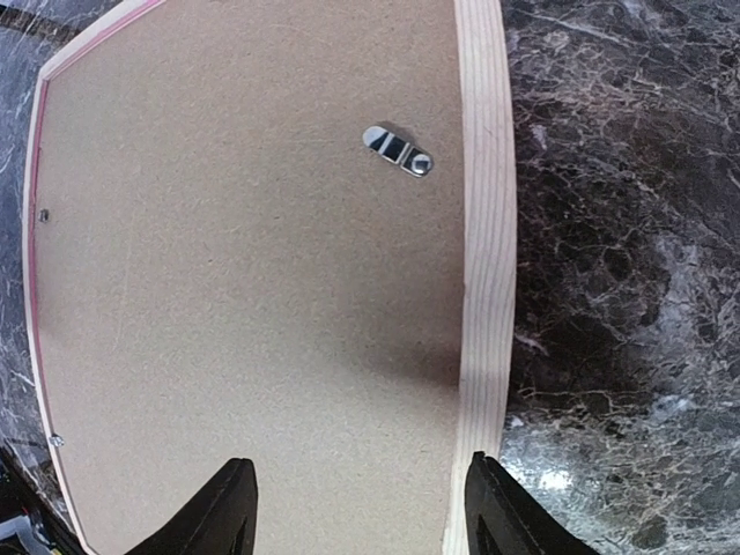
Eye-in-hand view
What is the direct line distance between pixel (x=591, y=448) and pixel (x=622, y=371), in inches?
~1.1 in.
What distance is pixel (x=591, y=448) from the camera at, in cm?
~11.1 cm.
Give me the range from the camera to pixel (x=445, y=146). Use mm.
~115 mm.
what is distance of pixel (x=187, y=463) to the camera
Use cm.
~16.9 cm.
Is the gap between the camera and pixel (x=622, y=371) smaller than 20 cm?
Yep.
